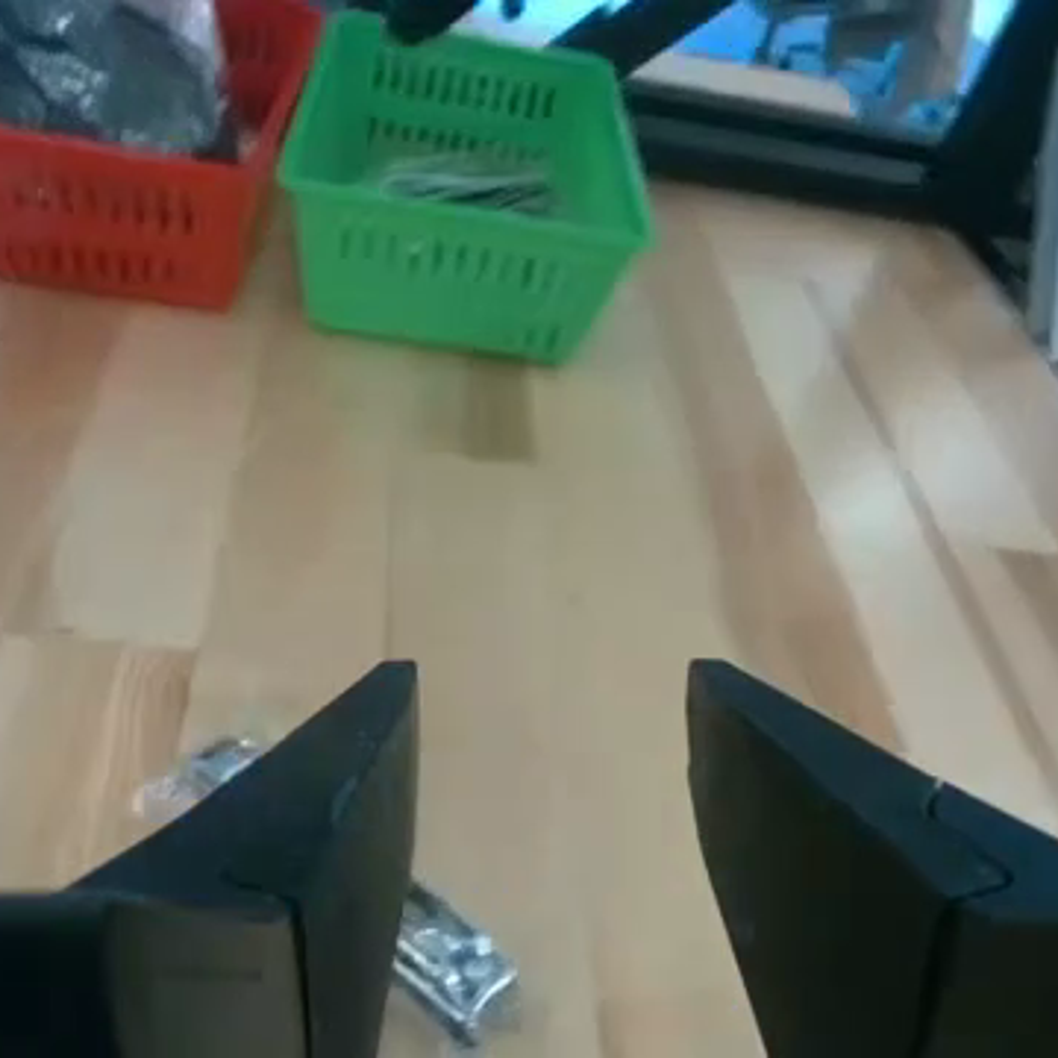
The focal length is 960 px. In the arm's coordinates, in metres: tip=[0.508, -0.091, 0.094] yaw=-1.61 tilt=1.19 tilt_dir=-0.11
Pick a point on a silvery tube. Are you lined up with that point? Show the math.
Silvery tube: at (451, 965)
Where the gripper would land if it went straight down: (450, 1028)
Error right in the image ≈ 0.000 m
Error up in the image ≈ 0.011 m
Image right, in the arm's axes = (cos(yaw), sin(yaw)) = (cos(-1.61), sin(-1.61)) = (-0.039, -0.999)
Image up, in the arm's axes = (-sin(yaw), cos(yaw)) = (0.999, -0.039)
Move = error right × image right + error up × image up = 0.000 × (-0.039, -0.999) + 0.011 × (0.999, -0.039) = (0.011, 0.000) m
New position = tip + move = (0.508, -0.091) + (0.011, 0.000) = (0.519, -0.091) m
Length of the move = √(0.011² + 0.000²) = 0.011 m
Lined up (within 0.02 m)? 0.011 < 0.02, so yes
